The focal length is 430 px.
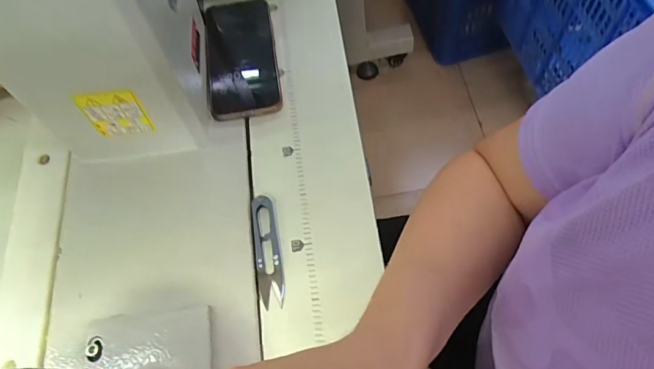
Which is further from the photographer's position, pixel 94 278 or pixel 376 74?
pixel 376 74

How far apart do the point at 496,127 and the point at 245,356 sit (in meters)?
1.069

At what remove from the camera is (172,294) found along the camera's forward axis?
0.376 m

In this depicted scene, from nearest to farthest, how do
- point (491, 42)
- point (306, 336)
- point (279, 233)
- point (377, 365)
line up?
point (377, 365) < point (306, 336) < point (279, 233) < point (491, 42)

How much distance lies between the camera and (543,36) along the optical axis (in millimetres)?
1056

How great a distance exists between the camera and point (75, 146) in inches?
16.10

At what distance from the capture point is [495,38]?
1362 mm

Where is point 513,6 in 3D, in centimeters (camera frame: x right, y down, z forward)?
(49.9, -47.4, 114.6)

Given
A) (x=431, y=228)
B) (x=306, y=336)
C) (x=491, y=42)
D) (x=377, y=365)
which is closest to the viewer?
(x=377, y=365)

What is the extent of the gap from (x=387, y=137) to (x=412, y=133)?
0.255ft

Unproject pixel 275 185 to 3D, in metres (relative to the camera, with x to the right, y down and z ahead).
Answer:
(-0.050, 0.001, 0.419)

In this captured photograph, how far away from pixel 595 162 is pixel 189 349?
0.322 metres

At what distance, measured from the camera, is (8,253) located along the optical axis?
0.402 m

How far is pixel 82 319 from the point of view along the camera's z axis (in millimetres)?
368

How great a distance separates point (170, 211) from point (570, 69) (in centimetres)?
93.0

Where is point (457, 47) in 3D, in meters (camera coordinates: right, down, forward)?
(0.417, -0.434, 1.367)

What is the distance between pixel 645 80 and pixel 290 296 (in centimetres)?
29.1

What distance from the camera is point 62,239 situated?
401 millimetres

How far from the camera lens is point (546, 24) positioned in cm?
103.4

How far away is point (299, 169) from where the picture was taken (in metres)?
0.426

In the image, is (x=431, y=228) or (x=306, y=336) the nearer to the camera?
(x=431, y=228)

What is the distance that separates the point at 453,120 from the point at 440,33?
0.852ft

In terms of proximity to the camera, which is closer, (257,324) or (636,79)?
(636,79)
